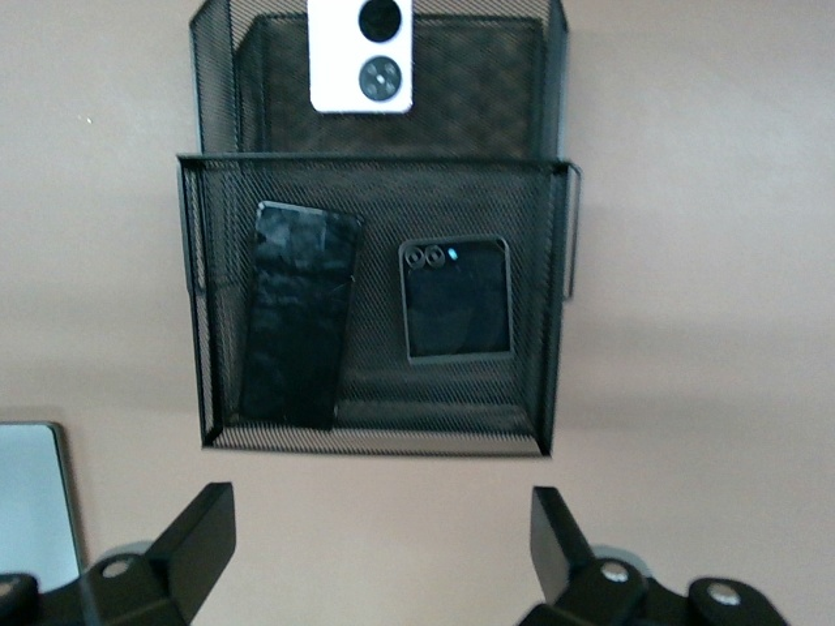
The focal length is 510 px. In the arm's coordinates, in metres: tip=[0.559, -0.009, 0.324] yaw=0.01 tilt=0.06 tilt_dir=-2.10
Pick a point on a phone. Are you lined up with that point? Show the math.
Phone: pixel (305, 247)
Going straight down, the gripper lands at: (411, 355)
Offset right in the picture ~ -0.070 m
Offset up in the picture ~ 0.075 m
Picture right, in the arm's axes = (cos(yaw), sin(yaw)) = (cos(0.01), sin(0.01)) = (1.000, 0.010)
Picture up, in the arm's axes = (-sin(yaw), cos(yaw)) = (-0.010, 1.000)
Move = offset right * picture right + offset up * picture up = -0.070 * (1.000, 0.010) + 0.075 * (-0.010, 1.000) = (-0.071, 0.074) m
Target = tip + move = (0.559, -0.009) + (-0.071, 0.074) = (0.488, 0.065) m
Length of the move = sqrt((-0.071)**2 + 0.074**2) = 0.103 m
Lined up (within 0.02 m)? 0.103 >= 0.02, so no
